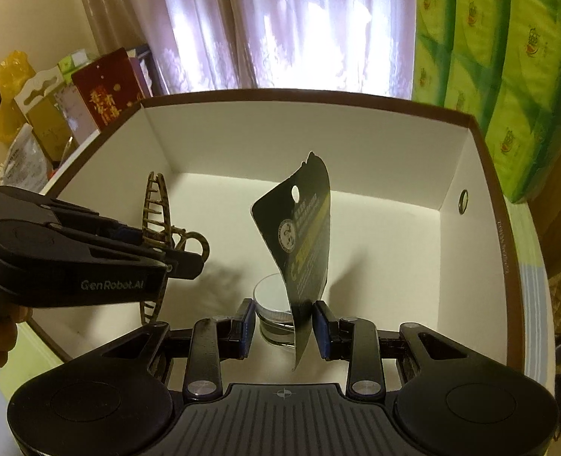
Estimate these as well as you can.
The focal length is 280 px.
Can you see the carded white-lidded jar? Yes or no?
Yes.

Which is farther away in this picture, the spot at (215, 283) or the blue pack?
This photo doesn't show any blue pack.

